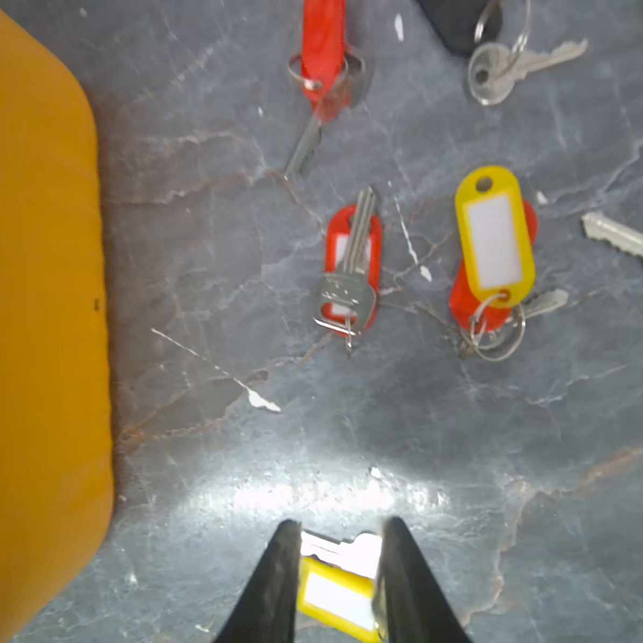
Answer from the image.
**Question:** Turn the photo upside down with a half-turn. Is the yellow tag @ (490, 204) then to the right or left of the red tag @ (339, 222)?
**Answer:** left

**Question:** If you reflected this image in a mirror held along its side edge, would the reflection show the yellow tag @ (490, 204) to the right or left of the red tag @ (339, 222)?
**Answer:** left

